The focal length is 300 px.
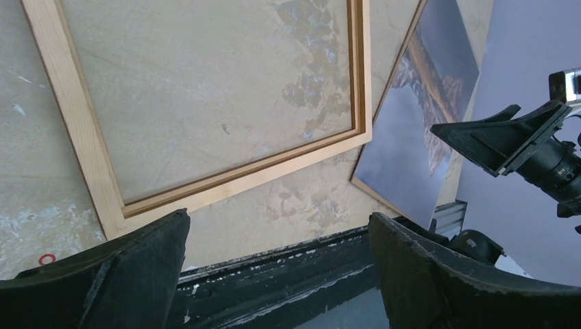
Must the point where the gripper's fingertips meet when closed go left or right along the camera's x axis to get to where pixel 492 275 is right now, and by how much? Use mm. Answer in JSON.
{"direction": "right", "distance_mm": 56}

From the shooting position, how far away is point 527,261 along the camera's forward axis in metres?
0.705

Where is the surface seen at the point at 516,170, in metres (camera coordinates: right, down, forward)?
(0.287, 0.004, 0.377)

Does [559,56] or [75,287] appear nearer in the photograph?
[75,287]

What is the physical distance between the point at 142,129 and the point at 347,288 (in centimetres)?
40.0

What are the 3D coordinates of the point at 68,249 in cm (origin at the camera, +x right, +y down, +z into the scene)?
(-16.9, 6.1, 21.7)

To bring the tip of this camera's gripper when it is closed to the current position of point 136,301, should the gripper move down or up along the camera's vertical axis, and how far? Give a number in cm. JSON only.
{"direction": "down", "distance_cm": 1.9}

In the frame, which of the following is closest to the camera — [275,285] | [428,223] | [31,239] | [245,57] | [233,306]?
[31,239]

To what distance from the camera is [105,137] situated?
22.0 cm

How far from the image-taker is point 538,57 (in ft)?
2.228

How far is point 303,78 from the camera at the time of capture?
0.339 meters

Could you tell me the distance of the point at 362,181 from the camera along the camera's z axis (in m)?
0.448

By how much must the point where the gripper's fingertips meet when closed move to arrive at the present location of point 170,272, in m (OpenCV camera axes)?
(-0.044, 0.019, -0.027)

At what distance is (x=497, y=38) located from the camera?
73.9cm

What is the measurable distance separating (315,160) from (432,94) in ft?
1.092

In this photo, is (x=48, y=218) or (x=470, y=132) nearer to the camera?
(x=48, y=218)

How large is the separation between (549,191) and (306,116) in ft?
1.061

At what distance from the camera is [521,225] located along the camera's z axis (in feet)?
2.349

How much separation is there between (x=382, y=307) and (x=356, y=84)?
0.445 metres

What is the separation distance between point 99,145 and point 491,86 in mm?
867

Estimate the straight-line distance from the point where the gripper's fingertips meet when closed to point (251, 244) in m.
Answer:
0.200

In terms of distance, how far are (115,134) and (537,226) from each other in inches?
34.19

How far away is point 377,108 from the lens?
447mm

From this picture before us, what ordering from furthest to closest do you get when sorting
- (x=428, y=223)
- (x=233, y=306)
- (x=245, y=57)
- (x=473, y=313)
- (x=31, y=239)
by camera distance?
(x=428, y=223) > (x=233, y=306) > (x=245, y=57) > (x=31, y=239) > (x=473, y=313)

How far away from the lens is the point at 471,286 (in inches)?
2.49

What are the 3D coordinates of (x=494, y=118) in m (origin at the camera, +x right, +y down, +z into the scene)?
(0.293, -0.071, 0.428)
